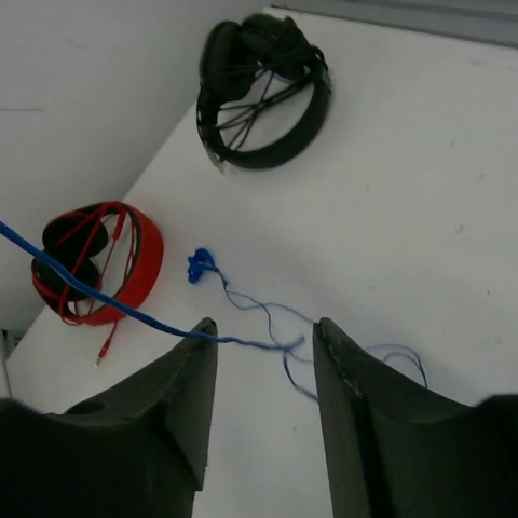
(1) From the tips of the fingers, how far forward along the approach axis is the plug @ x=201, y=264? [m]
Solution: 0.237 m
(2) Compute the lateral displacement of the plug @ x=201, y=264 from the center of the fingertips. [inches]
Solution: 2.9 in left
